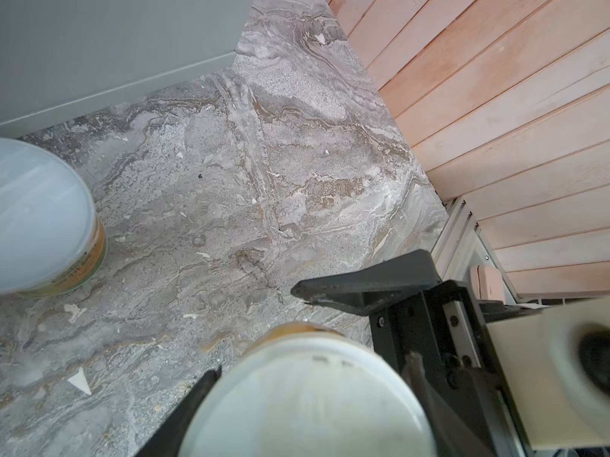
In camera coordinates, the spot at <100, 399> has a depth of 195 mm.
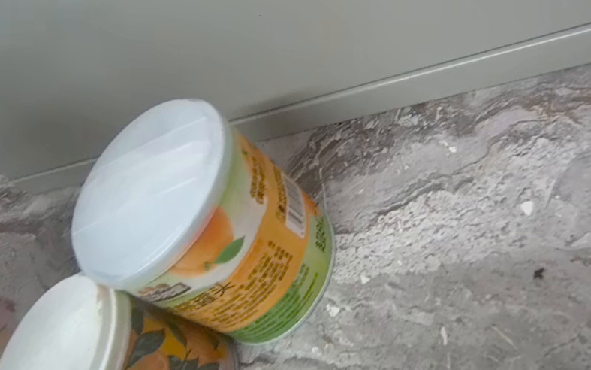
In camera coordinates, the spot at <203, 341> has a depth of 232 mm.
